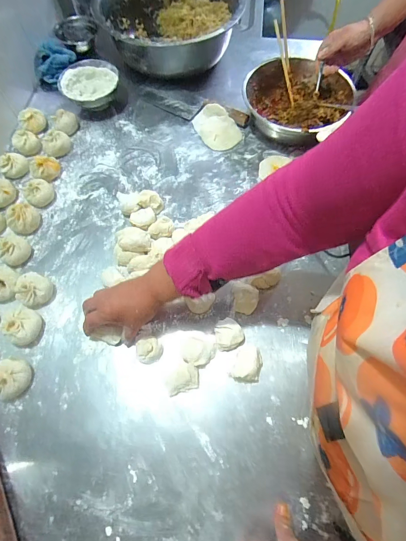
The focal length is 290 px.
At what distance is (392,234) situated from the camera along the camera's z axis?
212 millimetres

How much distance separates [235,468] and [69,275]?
1.453 feet

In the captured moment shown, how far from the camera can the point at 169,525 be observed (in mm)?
418

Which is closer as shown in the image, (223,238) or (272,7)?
(223,238)

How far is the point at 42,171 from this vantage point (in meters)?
0.621

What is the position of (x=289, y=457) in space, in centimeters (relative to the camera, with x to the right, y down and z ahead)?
(13.3, 29.0, 45.0)

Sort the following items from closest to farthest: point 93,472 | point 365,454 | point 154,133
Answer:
point 365,454
point 93,472
point 154,133

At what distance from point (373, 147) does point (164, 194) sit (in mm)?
484

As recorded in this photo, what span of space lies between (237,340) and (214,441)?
16.0cm

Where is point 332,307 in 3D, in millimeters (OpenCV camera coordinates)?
(157, 44, 352)

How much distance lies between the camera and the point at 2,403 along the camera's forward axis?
18.77 inches

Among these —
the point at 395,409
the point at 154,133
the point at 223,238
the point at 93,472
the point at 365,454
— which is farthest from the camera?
the point at 154,133

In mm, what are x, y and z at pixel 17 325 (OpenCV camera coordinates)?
(-315, 92, 493)

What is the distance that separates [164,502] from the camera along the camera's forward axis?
428 millimetres

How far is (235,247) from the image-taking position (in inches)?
14.10

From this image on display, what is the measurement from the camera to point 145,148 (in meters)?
0.693

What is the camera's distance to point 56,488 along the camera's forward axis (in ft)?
1.421

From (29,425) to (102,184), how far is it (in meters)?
0.480

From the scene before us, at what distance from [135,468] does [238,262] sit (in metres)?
0.353

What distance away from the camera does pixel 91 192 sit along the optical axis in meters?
0.641

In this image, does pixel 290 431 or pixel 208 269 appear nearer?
pixel 208 269

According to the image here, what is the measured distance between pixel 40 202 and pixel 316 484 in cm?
72.0

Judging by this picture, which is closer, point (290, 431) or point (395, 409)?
point (395, 409)
